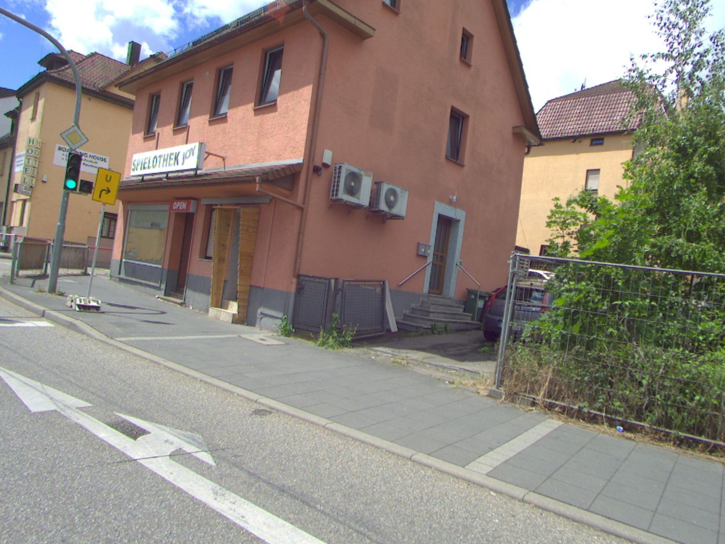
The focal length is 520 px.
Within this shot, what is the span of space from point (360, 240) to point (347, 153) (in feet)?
6.18

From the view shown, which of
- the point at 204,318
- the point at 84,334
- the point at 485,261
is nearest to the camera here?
the point at 84,334

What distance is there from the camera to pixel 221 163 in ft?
43.1

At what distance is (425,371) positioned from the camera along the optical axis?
332 inches

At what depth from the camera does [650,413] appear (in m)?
6.60

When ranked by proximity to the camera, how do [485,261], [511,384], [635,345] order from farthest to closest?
[485,261] > [511,384] > [635,345]

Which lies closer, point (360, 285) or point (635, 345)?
point (635, 345)

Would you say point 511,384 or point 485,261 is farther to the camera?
point 485,261

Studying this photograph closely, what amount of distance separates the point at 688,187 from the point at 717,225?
82 centimetres

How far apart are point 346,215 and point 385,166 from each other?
1682mm

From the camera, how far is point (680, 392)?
19.5ft

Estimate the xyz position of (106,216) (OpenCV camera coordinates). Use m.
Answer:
(-13.68, -2.87, 28.29)

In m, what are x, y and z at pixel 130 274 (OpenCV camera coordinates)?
(-7.25, 0.08, 16.53)

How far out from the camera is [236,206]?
12389mm

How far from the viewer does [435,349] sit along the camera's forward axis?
35.5 feet

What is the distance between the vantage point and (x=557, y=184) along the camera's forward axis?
33276 millimetres

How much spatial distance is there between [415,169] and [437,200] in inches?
46.1

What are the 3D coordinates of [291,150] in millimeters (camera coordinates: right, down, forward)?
(-1484, -2451, 11015)

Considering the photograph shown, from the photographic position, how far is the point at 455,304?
14.6m

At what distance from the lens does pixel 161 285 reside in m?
14.8

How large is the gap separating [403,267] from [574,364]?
6.66 metres

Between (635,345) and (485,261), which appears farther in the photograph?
(485,261)

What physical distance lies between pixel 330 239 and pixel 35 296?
21.1ft
